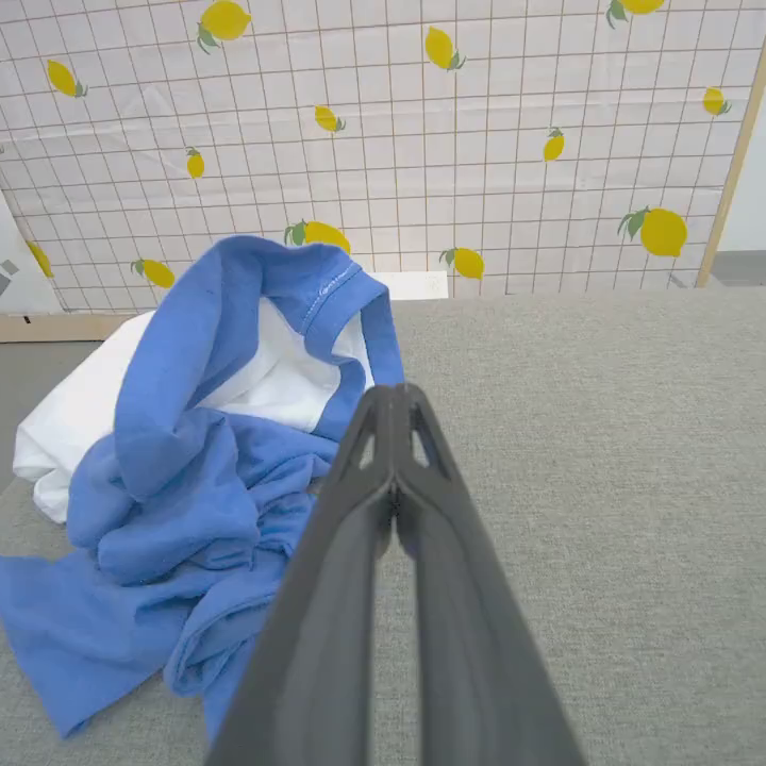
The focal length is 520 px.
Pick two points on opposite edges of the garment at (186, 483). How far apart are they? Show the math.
Actual span ≈ 23.8 cm
Endpoints: (58, 728), (312, 244)
Apparent span = √((312 - 58)² + (728 - 244)²) = 547 px
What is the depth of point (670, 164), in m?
0.830
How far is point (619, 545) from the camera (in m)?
0.243
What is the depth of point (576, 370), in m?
0.354
